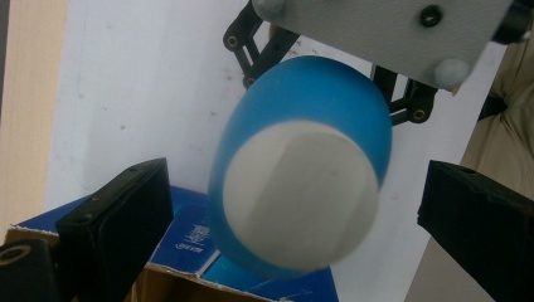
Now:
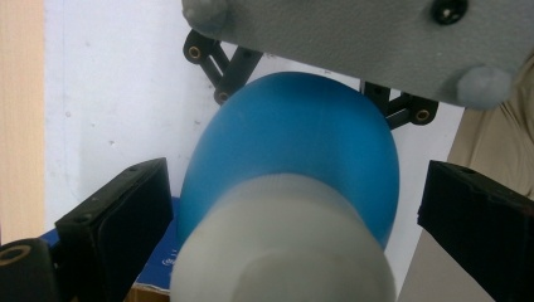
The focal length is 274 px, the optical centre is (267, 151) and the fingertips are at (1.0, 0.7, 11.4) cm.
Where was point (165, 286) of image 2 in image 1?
[179, 268]
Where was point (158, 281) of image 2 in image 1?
[171, 263]
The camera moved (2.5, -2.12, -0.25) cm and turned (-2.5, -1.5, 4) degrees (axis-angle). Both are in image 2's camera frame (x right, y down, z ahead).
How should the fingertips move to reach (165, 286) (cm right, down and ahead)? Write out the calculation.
Same point in image 1: (179, 268)
Lens distortion: small
Without the rotation = (179, 268) rotated by (2.5, 1.5, -4) degrees = (196, 259)
Shift in x = 196 - 165 = 31 px
Pixels from centre = 196 - 267 = -71 px
Depth = (focal length * move right - pixels from centre * move ahead) / shift = (274 * 2.5 - (-71) * (-0.25)) / 31 = (685 - 17.75) / 31 = 667.25 / 31 = 21.5 cm
Right of the camera = (x - centre x) * depth / focal length = (165 - 267) * 21.5 / 274 = -8.0 cm
Down from the camera = (y - centre y) * depth / focal length = (286 - 151) * 21.5 / 274 = 10.6 cm
Offset = (right, down, depth) - fingertips = (-8.0, 10.6, 21.5) - (1.0, 0.7, 11.4) = (-9.0, 9.9, 10.1) cm
Would the fingertips close on that exact spot? no
